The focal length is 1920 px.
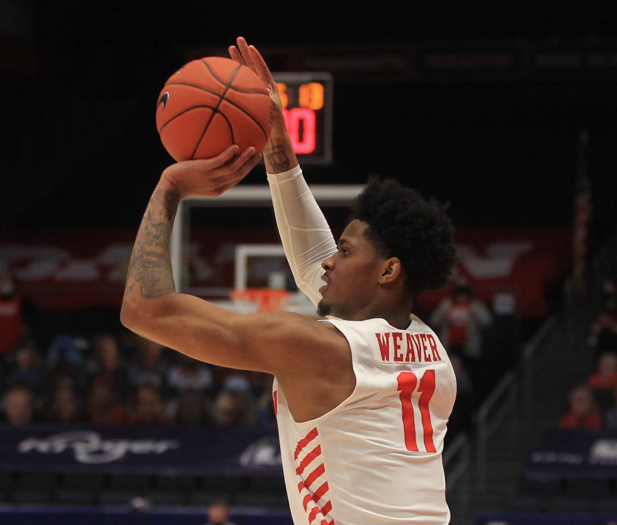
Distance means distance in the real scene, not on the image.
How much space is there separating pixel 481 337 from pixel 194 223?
37.1 ft

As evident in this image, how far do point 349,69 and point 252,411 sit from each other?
10.2m

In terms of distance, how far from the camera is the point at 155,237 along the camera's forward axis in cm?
476

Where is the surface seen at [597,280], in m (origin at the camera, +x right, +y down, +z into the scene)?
(3.82, 0.23, 25.44)

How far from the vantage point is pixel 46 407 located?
21250mm

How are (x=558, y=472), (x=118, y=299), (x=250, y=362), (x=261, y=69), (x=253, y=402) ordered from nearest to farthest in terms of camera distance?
(x=250, y=362)
(x=261, y=69)
(x=558, y=472)
(x=253, y=402)
(x=118, y=299)

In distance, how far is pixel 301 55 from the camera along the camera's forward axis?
29.4m

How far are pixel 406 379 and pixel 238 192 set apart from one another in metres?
12.1

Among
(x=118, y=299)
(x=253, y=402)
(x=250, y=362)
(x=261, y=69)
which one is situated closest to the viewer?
(x=250, y=362)

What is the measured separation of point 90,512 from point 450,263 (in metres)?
13.1

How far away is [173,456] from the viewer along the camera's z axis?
19.4 meters

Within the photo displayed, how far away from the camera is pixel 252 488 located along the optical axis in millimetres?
19594

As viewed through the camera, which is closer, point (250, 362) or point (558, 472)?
point (250, 362)

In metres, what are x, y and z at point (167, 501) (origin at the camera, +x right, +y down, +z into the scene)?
(-1.38, 2.35, 18.87)

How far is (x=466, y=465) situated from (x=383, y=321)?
1366 cm

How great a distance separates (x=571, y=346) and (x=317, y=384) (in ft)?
63.8

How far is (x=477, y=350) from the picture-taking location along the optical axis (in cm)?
2119

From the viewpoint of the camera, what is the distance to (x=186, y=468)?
62.2 ft

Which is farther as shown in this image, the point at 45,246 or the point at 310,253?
the point at 45,246

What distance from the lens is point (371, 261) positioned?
17.2ft

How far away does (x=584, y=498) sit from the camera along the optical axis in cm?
1792

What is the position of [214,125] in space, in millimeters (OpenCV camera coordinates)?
(-252, -367, 5137)

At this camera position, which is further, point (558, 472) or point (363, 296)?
point (558, 472)
